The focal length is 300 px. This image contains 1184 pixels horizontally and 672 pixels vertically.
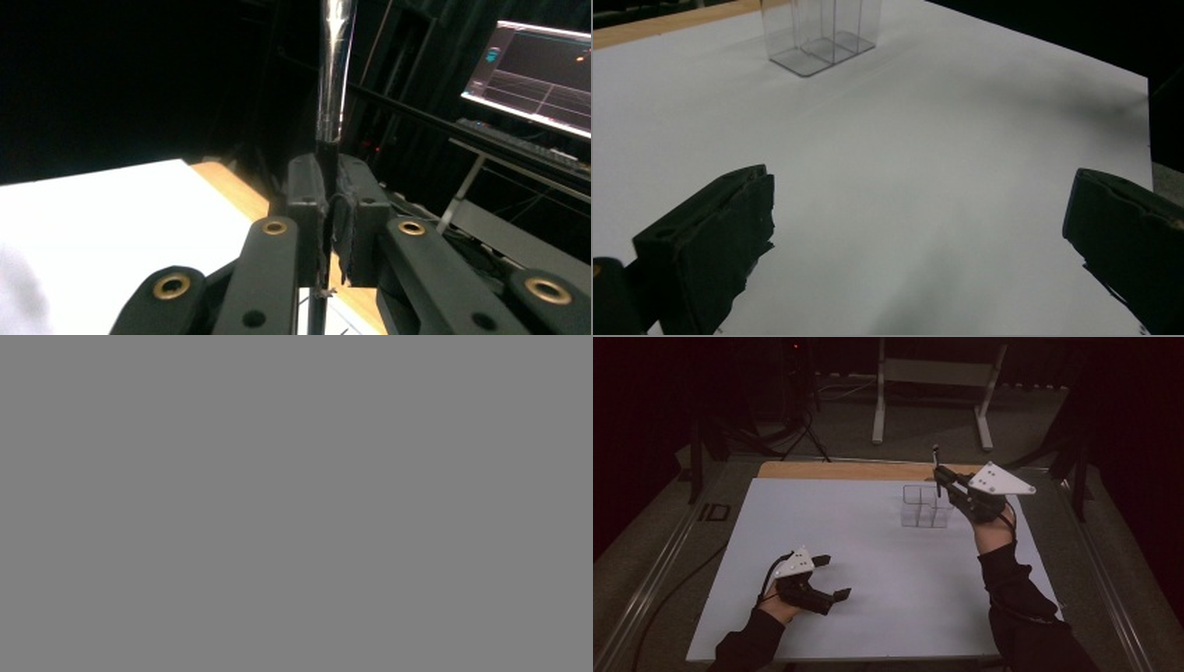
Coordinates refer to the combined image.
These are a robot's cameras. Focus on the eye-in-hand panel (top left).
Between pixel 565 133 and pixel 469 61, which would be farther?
pixel 469 61

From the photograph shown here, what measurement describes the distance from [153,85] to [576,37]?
1.626 meters

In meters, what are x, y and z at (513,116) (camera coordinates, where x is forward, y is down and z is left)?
(1.333, -0.224, -0.970)

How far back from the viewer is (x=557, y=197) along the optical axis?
1478mm

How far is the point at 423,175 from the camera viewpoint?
2.147 metres

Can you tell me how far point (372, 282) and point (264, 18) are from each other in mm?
1499

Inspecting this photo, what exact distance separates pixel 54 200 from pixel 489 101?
1607 millimetres

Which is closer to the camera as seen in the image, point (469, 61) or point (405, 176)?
point (469, 61)

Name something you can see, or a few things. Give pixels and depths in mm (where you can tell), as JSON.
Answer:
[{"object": "thin shiny rod", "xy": [333, 69]}, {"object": "monitor", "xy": [535, 69], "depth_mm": 1249}]

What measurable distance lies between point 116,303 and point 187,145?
45.09 inches

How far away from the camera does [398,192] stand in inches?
90.45

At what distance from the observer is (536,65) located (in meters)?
1.246

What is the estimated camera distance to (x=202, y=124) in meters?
1.440

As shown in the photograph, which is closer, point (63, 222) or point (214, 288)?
point (214, 288)

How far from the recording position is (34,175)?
0.941 metres

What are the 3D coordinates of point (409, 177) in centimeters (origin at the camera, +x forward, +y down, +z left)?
(221.9, 7.9, -83.7)

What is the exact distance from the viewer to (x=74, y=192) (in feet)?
1.570

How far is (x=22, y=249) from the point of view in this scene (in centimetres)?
36.7
